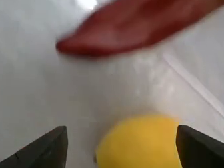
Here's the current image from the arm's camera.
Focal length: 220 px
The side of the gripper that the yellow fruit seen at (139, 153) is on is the right.
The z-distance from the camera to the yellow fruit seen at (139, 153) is 154 mm.
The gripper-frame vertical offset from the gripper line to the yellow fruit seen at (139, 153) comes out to 34 mm down.
